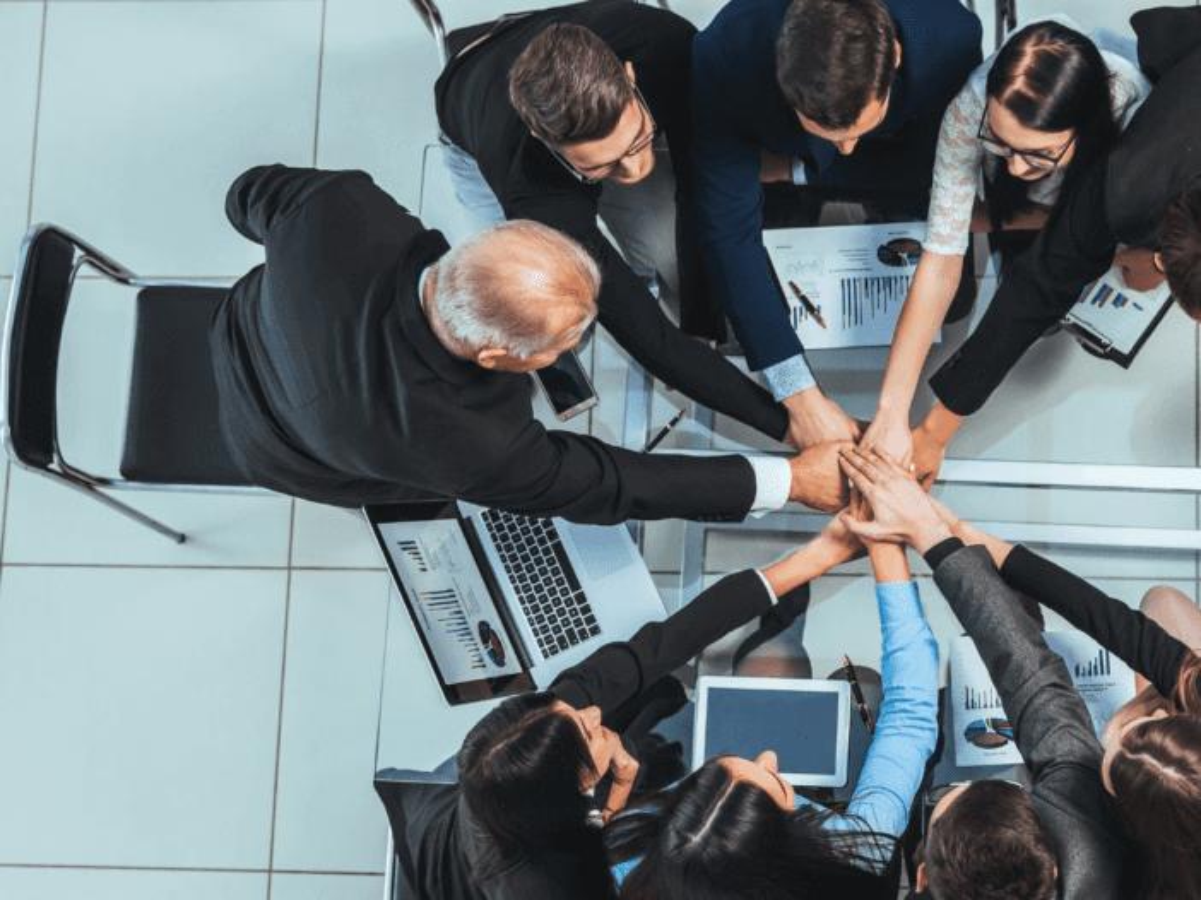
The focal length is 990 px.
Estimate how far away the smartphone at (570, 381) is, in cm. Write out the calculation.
Edges: (560, 354), (588, 409)
Real size parallel to the image plane ≈ 11.5 cm
Size in pixels = √((588 - 560)² + (409 - 354)²) = 62 px
Distance = focal length × real size / size in pixels = 990 × 11.5 / 62 = 183.6 cm
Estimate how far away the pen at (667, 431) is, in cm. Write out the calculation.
Edges: (686, 410), (644, 452)
Real size parallel to the image plane ≈ 12.1 cm
Size in pixels = √((686 - 644)² + (452 - 410)²) = 59 px
Distance = focal length × real size / size in pixels = 990 × 12.1 / 59 = 203.0 cm
